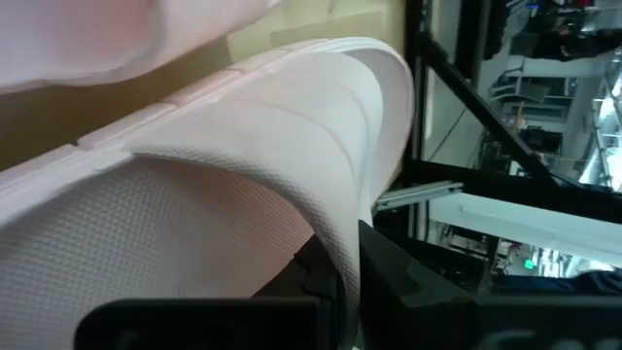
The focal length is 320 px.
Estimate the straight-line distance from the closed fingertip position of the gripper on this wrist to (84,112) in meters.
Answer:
0.162

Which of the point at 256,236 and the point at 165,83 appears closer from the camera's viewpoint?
the point at 256,236

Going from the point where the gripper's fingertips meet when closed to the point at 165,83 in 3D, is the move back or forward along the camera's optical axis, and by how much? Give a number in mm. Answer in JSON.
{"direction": "forward", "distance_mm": 104}

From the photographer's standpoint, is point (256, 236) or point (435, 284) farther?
point (256, 236)

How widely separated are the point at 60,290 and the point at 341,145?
111mm

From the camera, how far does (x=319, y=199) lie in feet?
0.264

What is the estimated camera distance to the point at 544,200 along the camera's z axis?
1.597ft

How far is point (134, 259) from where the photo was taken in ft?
0.418

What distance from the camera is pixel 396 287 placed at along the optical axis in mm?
61

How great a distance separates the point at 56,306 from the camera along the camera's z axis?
0.365ft

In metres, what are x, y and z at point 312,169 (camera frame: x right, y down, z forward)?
(0.000, -0.002, 0.086)

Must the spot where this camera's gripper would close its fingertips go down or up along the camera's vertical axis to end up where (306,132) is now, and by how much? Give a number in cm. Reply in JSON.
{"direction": "up", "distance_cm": 3.3}

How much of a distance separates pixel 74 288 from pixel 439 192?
0.530 m

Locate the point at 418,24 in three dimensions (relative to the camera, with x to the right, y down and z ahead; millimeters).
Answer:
(158, -232, 474)

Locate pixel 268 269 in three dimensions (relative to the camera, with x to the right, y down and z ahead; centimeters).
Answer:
(-2.3, 4.7, 16.2)

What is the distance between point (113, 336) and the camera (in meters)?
0.035

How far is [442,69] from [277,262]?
45.4 cm

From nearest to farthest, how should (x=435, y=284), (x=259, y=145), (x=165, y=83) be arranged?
1. (x=435, y=284)
2. (x=259, y=145)
3. (x=165, y=83)

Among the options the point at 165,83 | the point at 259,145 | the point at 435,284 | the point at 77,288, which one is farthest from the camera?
the point at 165,83

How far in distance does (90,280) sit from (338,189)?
3.97 inches

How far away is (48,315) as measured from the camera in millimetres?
110

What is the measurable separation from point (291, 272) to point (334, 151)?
4.5 centimetres

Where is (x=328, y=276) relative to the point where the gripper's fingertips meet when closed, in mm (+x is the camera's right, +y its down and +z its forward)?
(-7, 1, -44)

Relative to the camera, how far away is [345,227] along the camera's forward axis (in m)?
0.083

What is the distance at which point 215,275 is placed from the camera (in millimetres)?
155

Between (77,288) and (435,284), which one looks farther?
(77,288)
